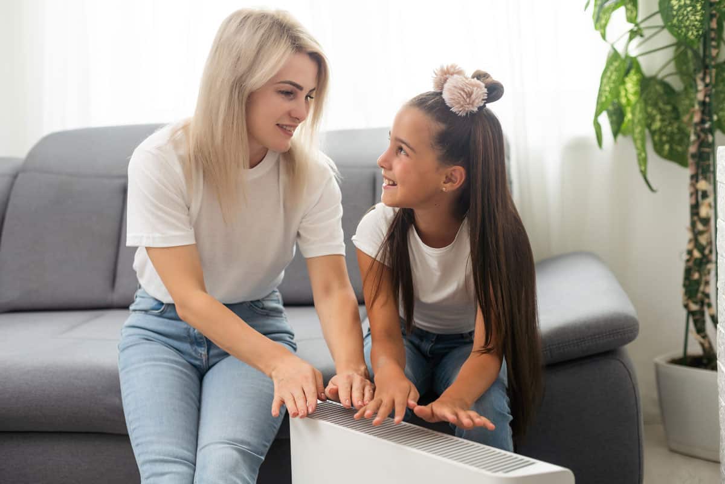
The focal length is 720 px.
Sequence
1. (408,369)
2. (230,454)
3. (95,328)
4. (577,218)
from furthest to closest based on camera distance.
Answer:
(577,218) → (95,328) → (408,369) → (230,454)

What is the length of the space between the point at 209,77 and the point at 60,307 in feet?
3.53

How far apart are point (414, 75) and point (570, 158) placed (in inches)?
22.2

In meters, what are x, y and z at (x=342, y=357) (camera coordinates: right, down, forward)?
(-0.04, 0.22, 1.36)

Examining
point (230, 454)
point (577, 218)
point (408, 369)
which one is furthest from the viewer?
point (577, 218)

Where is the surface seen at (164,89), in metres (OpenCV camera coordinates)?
(-0.69, -0.53, 2.51)

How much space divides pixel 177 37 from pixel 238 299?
132 centimetres

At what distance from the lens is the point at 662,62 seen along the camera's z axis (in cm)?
219

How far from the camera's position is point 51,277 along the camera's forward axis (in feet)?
6.90

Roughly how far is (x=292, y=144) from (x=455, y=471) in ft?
2.65

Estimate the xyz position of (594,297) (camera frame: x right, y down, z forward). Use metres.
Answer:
(0.53, 0.13, 1.67)

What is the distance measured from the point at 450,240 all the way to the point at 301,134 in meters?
0.38

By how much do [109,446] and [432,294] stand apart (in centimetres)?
78

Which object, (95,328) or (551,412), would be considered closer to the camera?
(551,412)

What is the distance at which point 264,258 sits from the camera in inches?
59.1

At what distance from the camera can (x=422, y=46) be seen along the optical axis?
2.33 m

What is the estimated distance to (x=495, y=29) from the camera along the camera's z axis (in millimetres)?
2250

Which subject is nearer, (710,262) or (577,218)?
(710,262)

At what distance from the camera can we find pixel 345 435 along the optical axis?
1076mm

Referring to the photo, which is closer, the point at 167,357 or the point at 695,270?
the point at 167,357

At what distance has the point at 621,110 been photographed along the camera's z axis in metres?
2.10

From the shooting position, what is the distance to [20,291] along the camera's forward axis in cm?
210

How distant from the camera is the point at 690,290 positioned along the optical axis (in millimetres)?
1952
